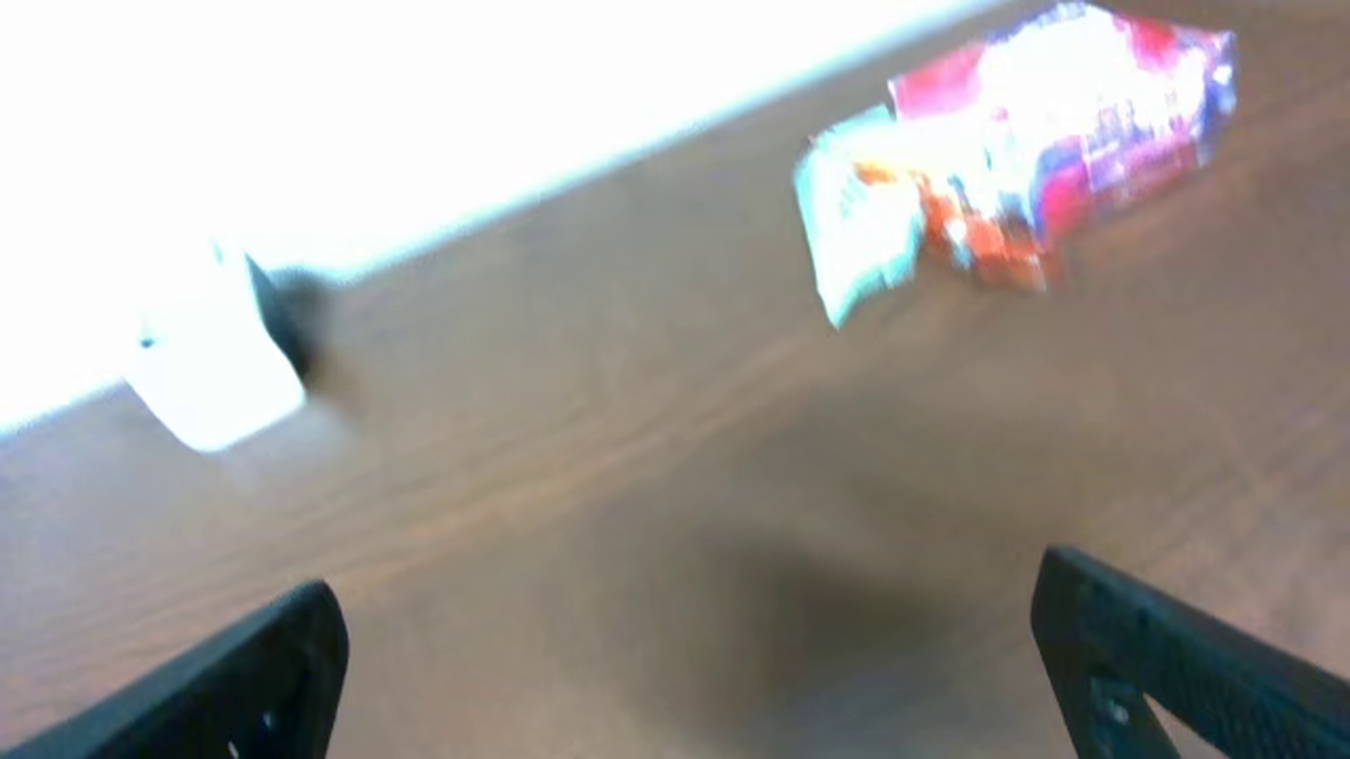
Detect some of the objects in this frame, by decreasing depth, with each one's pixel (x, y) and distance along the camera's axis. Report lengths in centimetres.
1. white and black object: [220, 357]; 43.1 cm
2. colorful plastic snack bag: [1000, 146]; 35.4 cm

